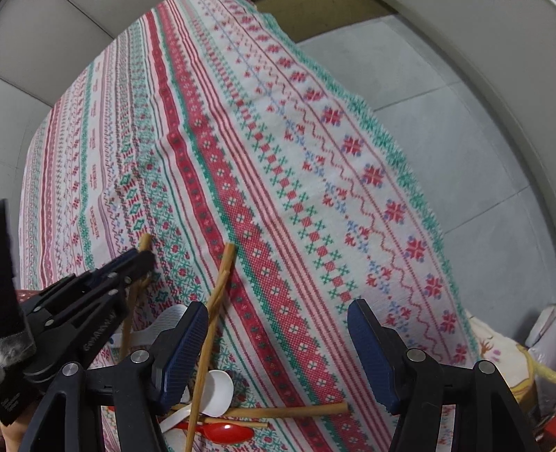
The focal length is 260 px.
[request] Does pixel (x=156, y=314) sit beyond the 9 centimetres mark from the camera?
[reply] yep
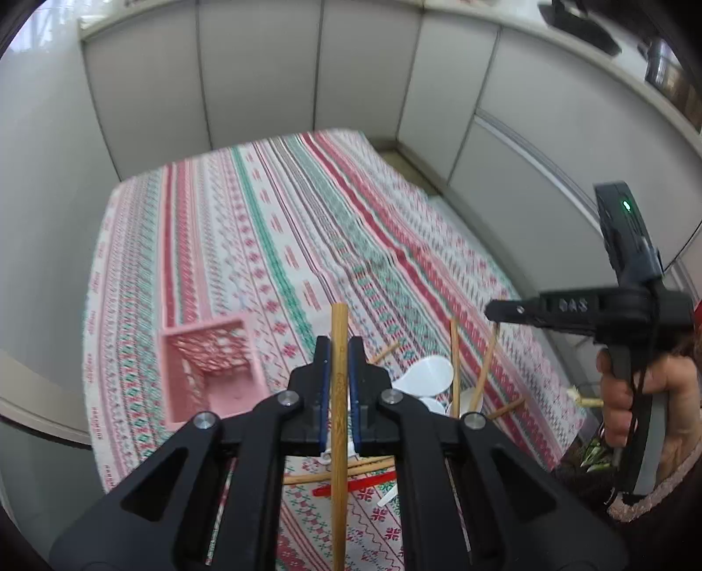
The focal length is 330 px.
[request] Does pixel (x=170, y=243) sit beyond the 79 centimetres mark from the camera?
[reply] nope
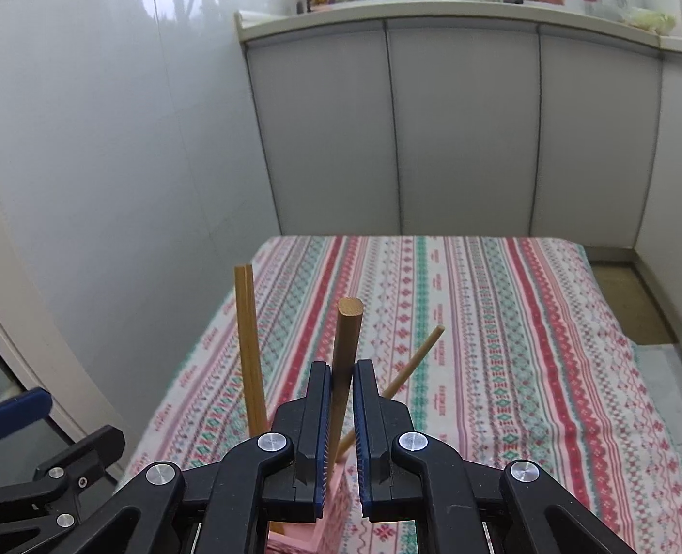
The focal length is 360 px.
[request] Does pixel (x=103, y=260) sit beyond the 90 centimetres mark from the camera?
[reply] nope
